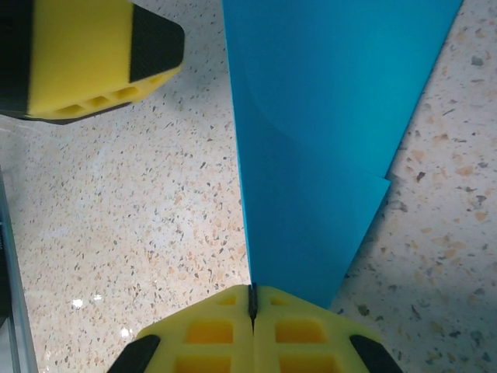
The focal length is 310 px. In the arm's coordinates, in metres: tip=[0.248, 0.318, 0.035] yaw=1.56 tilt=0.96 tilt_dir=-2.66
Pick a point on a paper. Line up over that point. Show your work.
Paper: at (326, 116)
Going straight down, the gripper lands at: (296, 302)
Error right in the image ≈ 0.022 m
Error up in the image ≈ 0.067 m
Image right, in the arm's axes = (cos(yaw), sin(yaw)) = (cos(1.56), sin(1.56)) = (0.011, 1.000)
Image up, in the arm's axes = (-sin(yaw), cos(yaw)) = (-1.000, 0.011)
Move = error right × image right + error up × image up = 0.022 × (0.011, 1.000) + 0.067 × (-1.000, 0.011) = (-0.067, 0.023) m
New position = tip + move = (0.248, 0.318) + (-0.067, 0.023) = (0.181, 0.341) m
Length of the move = √((-0.067)² + 0.023²) = 0.071 m
Already lined up (within 0.02 m)? 0.071 ≥ 0.02, so no
